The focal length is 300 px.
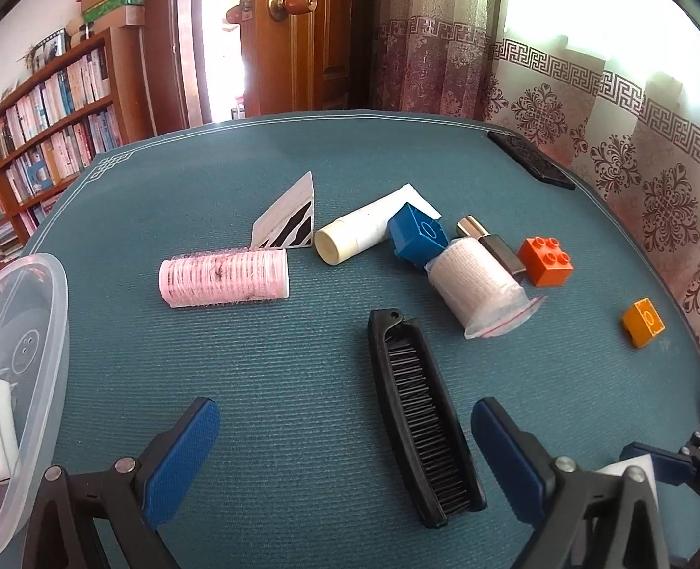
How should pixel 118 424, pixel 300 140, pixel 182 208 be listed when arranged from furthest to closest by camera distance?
pixel 300 140 > pixel 182 208 > pixel 118 424

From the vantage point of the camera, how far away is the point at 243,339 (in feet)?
0.47

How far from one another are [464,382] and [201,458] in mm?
122

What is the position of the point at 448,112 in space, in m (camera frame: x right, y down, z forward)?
(0.214, -0.381, 0.557)

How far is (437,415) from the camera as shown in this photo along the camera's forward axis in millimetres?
113

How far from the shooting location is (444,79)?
1.721ft

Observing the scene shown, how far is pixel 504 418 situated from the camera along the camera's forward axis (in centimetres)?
8.5

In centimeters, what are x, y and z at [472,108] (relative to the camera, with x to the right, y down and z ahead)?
(26.4, -38.6, 53.4)

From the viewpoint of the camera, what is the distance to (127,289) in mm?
162

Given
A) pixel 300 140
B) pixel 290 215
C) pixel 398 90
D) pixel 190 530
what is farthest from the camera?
pixel 398 90

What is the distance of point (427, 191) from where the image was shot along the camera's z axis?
25.8 centimetres

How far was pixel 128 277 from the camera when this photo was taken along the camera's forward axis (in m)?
0.17

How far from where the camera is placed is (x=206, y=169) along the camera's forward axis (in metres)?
0.28

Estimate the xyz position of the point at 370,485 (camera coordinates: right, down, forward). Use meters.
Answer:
(0.009, 0.080, 0.101)

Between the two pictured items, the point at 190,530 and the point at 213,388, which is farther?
the point at 213,388

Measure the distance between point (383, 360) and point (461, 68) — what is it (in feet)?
2.10

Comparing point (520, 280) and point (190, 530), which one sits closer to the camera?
point (190, 530)

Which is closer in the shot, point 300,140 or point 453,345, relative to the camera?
point 453,345

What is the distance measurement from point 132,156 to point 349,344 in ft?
1.42

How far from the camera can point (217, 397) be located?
0.12 m

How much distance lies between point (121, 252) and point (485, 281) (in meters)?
0.25

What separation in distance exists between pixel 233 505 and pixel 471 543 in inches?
3.97

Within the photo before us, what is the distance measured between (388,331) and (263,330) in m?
0.06
